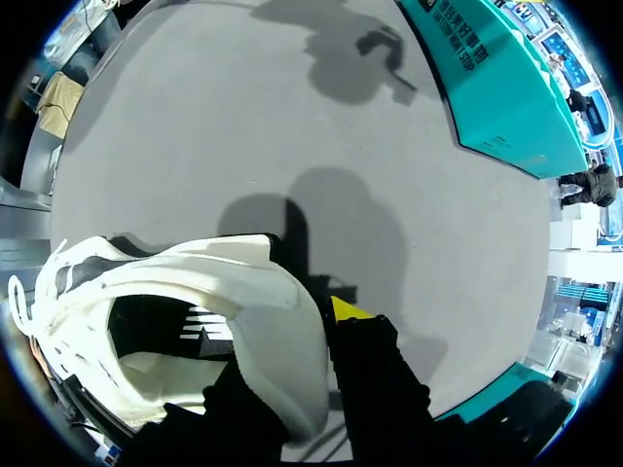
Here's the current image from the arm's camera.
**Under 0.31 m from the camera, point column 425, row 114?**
Yes

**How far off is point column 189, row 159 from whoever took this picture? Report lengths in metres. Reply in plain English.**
Its depth is about 0.153 m.

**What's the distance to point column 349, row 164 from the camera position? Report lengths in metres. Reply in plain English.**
I'd say 0.169 m.

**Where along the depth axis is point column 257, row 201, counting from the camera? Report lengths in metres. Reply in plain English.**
Depth: 0.159 m.

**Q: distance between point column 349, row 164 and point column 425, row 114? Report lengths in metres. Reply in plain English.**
Best guess: 0.119 m.

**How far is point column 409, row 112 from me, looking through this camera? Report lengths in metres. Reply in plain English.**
Approximately 0.180 m.

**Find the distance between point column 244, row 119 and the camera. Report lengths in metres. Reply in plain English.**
0.160 m or so.

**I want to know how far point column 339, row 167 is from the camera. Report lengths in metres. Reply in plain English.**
0.168 m or so.

